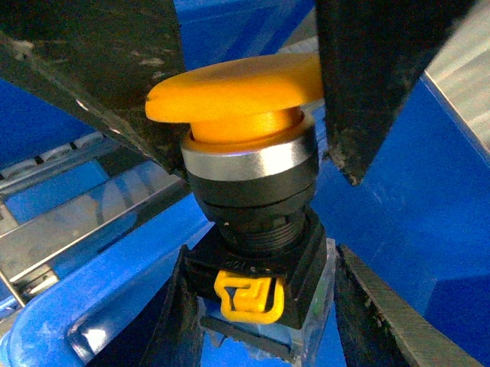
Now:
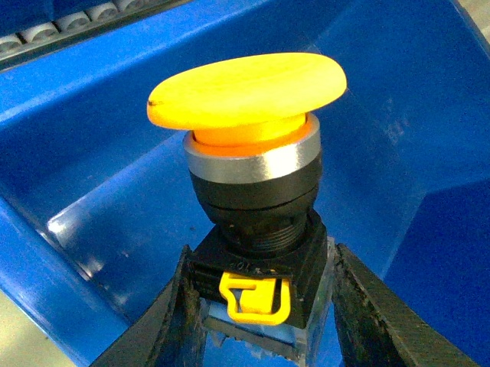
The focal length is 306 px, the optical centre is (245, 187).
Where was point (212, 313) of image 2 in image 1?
moved
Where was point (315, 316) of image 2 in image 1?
on the gripper
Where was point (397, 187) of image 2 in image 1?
[407, 274]
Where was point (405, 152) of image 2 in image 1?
[413, 239]
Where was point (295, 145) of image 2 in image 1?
moved
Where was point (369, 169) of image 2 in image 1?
[379, 256]
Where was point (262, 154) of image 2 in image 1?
moved
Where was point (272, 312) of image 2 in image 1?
moved
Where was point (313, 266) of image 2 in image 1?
on the gripper
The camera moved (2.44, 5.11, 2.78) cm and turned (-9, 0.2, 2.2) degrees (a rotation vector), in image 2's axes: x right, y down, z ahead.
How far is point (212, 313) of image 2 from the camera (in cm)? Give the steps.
Same point in image 1: it moved, so can't triangulate
Depth ≈ 8.9 cm
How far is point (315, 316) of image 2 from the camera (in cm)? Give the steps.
Same point in image 1: it moves with the camera, so can't triangulate
Depth ≈ 8.6 cm
